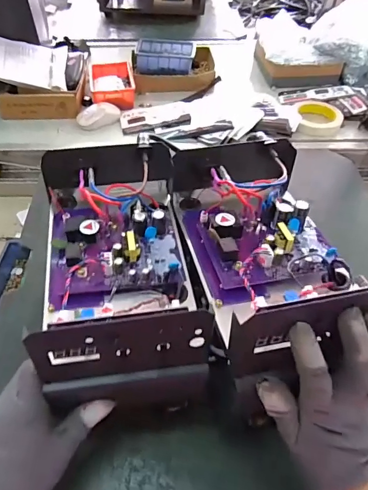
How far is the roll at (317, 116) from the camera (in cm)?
82.1
